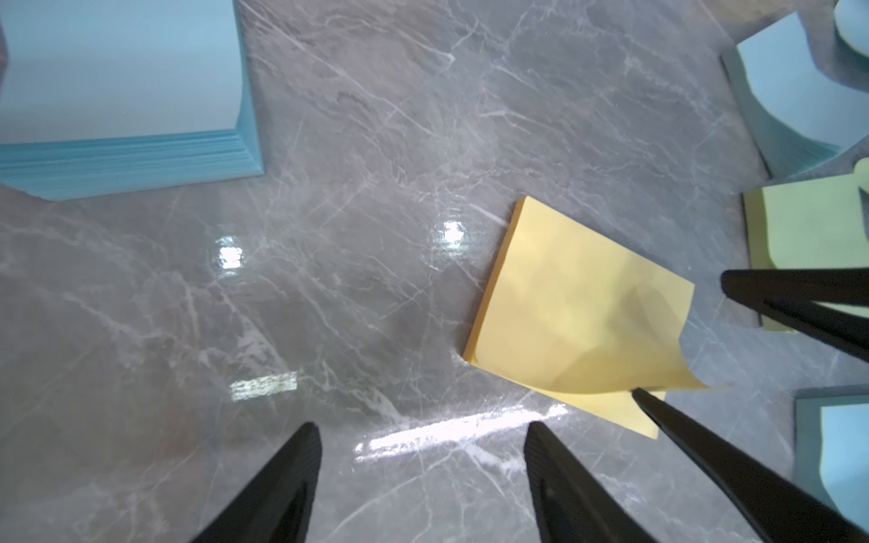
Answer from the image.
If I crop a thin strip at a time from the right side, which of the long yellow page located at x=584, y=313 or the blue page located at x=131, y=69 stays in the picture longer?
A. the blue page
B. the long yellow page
A.
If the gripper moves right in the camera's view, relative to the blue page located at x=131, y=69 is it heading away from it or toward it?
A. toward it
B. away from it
B.
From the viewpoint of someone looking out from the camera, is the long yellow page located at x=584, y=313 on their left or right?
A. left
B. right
B.
